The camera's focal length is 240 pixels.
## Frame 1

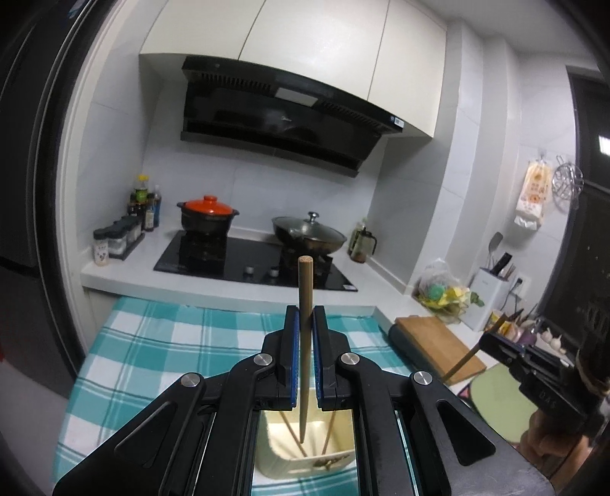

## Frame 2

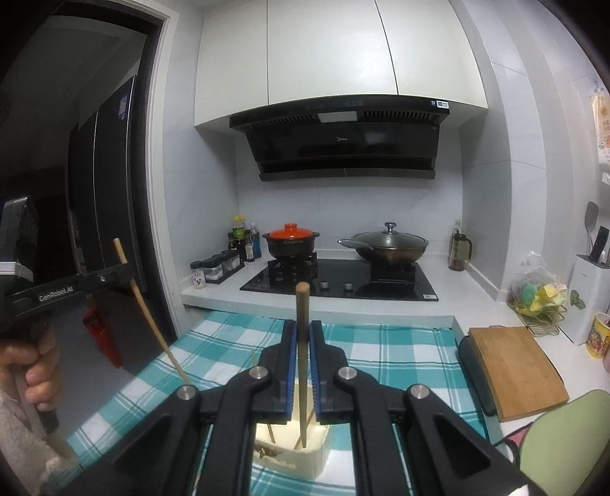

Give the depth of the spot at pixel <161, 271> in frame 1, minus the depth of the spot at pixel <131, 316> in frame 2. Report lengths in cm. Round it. -34 centimeters
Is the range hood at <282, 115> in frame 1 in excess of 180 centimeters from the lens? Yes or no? no
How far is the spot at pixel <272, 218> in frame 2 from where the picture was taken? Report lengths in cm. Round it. 130 centimeters
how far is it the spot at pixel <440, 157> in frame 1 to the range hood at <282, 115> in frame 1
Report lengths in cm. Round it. 69 centimeters
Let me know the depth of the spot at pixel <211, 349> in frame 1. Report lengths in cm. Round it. 50 centimeters
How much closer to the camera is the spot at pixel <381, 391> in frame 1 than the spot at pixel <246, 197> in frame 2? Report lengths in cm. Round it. 124 centimeters
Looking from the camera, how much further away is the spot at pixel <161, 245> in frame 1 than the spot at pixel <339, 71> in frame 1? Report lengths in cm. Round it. 15 centimeters
